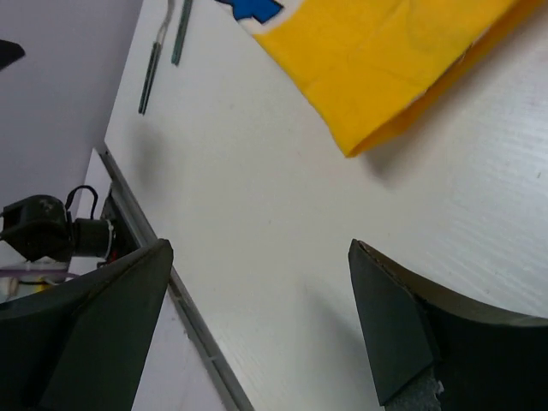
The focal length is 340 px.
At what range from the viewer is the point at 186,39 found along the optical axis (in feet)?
1.527

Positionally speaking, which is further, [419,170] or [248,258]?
[248,258]

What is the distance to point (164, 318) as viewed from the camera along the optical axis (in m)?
0.399

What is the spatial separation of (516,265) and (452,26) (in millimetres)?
120

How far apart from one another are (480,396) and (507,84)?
162mm

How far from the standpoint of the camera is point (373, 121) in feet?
0.567

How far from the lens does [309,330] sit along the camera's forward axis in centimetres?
24.1

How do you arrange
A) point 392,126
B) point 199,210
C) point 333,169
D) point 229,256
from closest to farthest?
point 392,126
point 333,169
point 229,256
point 199,210

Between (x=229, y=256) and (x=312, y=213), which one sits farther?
(x=229, y=256)

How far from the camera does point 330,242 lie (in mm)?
236

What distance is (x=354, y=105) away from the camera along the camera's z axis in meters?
0.178

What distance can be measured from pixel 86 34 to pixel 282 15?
0.638 m

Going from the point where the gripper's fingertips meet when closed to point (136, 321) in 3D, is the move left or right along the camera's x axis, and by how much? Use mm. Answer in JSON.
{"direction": "left", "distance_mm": 40}

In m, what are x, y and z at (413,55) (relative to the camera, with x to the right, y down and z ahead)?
(0.072, -0.081, 0.172)

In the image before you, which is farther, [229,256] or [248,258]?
[229,256]

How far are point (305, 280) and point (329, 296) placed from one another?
2.5 centimetres

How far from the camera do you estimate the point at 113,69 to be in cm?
71.5

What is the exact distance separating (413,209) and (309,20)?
128mm

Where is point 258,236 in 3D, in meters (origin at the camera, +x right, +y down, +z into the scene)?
(-0.014, 0.023, 0.297)

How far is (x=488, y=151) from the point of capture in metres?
0.168

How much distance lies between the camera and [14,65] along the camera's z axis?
623 millimetres

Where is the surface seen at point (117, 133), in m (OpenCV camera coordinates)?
(-0.311, -0.154, 0.662)

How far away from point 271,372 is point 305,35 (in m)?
0.243

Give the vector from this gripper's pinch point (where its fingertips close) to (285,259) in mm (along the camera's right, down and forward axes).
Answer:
(15, 22, 119)

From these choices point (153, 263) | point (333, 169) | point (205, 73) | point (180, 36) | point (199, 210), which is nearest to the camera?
point (153, 263)

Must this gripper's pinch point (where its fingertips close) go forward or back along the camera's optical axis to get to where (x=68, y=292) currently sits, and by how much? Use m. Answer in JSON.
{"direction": "back", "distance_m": 0.064}

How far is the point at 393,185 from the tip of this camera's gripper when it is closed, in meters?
0.102
